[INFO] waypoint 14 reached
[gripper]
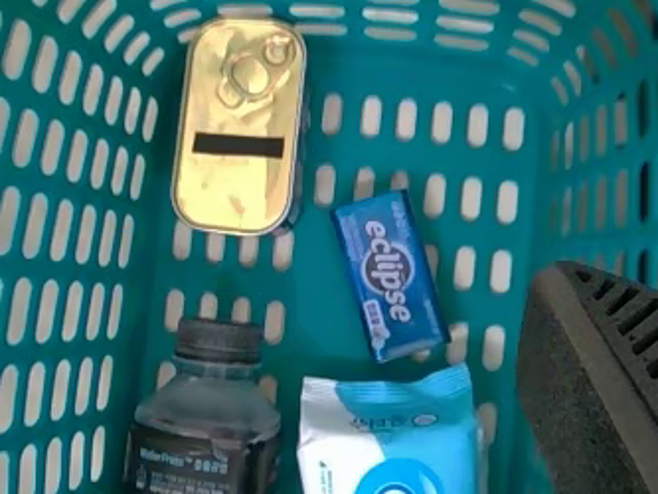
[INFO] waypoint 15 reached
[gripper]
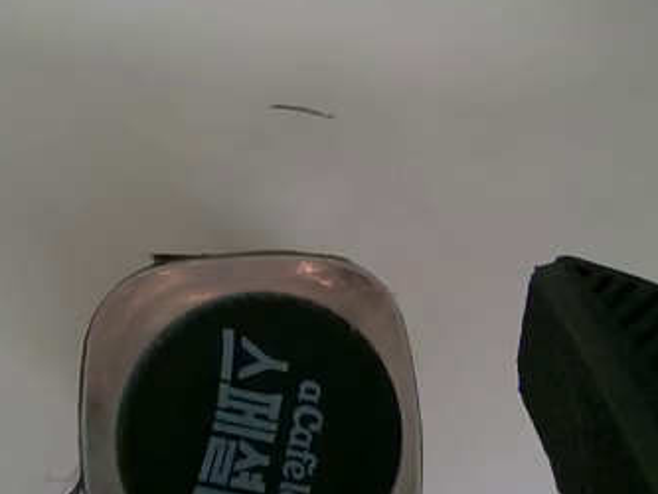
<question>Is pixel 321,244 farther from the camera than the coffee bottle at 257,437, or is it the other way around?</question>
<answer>Pixel 321,244.</answer>
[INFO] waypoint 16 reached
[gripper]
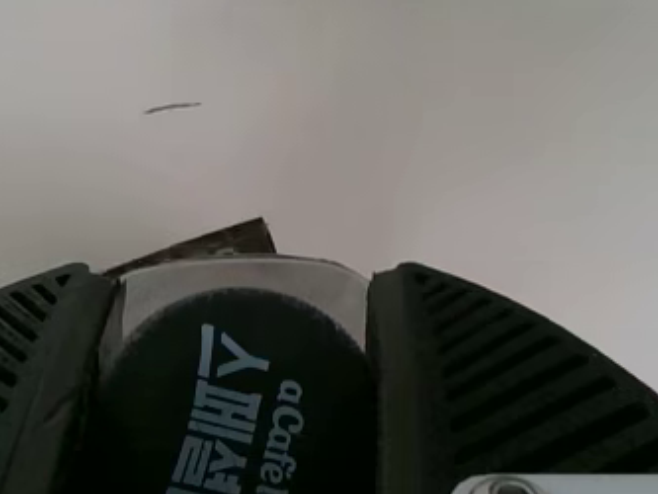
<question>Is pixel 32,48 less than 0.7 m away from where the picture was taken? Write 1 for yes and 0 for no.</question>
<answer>1</answer>
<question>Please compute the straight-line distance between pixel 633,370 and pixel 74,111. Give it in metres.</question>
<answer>Just about 0.251 m.</answer>
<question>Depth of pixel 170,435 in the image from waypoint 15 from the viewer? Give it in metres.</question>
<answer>It's about 0.102 m away.</answer>
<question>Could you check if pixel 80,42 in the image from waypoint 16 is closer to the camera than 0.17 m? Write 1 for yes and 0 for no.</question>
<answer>0</answer>
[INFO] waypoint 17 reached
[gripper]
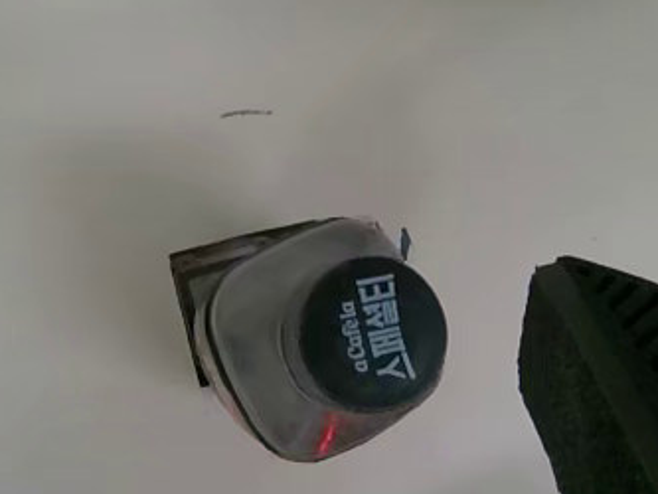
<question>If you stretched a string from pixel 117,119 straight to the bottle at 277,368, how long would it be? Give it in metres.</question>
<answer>I get 0.185 m.</answer>
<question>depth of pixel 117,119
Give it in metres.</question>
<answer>Roughly 0.344 m.</answer>
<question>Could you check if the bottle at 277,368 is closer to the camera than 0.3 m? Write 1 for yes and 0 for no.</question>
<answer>1</answer>
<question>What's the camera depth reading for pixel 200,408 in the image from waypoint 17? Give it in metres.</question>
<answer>Depth: 0.337 m.</answer>
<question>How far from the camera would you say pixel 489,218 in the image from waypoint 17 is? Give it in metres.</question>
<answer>About 0.380 m.</answer>
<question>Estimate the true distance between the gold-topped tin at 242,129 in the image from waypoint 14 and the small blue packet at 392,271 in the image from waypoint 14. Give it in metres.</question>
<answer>approx 0.096 m</answer>
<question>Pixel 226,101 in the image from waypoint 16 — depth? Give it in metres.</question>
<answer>It's 0.319 m away.</answer>
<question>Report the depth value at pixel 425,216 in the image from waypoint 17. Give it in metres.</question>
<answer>Roughly 0.373 m from the viewpoint.</answer>
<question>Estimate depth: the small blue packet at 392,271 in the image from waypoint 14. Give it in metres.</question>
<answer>The depth is 0.366 m.</answer>
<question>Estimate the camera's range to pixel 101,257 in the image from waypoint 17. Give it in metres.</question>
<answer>Around 0.335 m.</answer>
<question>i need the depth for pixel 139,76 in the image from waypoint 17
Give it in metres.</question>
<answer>Pixel 139,76 in the image from waypoint 17 sits about 0.349 m away.</answer>
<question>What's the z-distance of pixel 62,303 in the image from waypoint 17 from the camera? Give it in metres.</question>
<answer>0.329 m or so.</answer>
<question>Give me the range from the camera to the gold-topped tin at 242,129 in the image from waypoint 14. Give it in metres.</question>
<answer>Close to 0.350 m.</answer>
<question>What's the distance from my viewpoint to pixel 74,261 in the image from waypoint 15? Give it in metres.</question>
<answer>Its depth is about 0.263 m.</answer>
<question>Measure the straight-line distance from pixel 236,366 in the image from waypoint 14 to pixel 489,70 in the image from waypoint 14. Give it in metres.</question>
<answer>Best guess: 0.189 m.</answer>
